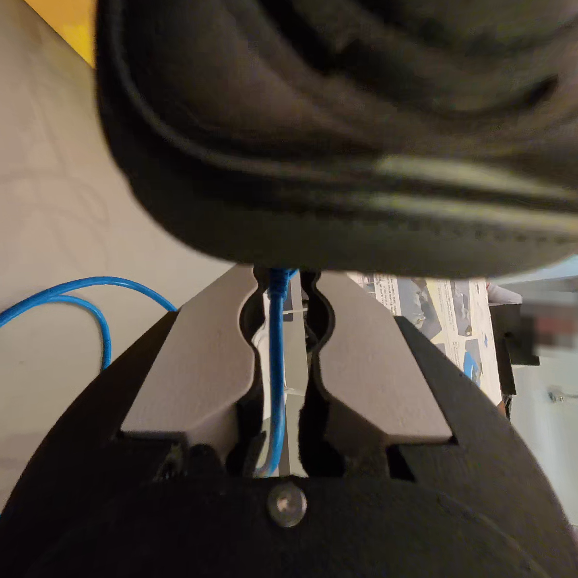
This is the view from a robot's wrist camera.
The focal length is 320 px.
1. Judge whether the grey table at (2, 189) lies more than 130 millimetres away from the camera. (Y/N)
Y
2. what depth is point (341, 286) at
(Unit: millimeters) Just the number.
107
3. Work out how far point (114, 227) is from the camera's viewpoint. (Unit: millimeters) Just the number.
353
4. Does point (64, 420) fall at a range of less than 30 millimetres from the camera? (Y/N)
N
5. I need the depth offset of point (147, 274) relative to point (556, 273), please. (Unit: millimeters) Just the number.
-3102
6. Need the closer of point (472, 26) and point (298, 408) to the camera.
point (472, 26)
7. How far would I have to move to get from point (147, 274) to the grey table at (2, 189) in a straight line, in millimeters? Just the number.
156
